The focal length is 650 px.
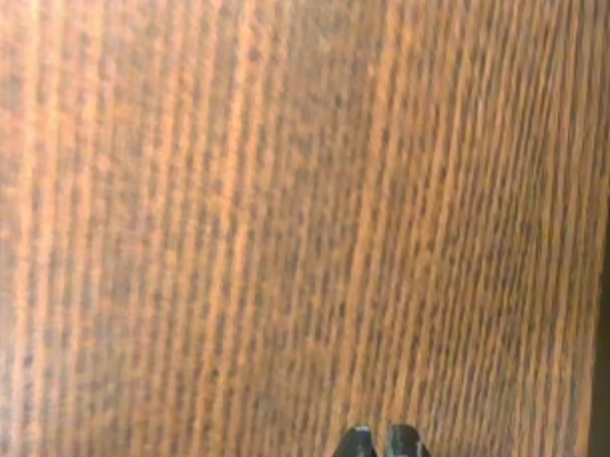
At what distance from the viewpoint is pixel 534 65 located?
104mm

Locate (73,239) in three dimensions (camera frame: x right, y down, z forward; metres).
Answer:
(-0.038, 0.002, 0.115)

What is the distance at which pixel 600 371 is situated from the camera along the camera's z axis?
11.1 cm

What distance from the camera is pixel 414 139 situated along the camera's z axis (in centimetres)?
10.7

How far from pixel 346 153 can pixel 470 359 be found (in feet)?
0.14

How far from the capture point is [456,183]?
4.25 inches

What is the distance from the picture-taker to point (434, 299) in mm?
111

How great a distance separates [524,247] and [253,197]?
0.05m

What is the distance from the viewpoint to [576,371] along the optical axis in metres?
0.11

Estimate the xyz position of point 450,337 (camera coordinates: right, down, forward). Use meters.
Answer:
(0.026, 0.019, 0.112)

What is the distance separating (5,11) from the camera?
110 mm

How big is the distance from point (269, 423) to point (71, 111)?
0.206 ft

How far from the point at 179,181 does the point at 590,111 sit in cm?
7.0

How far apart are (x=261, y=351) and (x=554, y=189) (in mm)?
58

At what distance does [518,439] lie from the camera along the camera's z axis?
0.11m

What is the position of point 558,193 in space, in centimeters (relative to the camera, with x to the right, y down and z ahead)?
(4.3, -0.6, 10.7)

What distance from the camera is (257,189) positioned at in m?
0.11
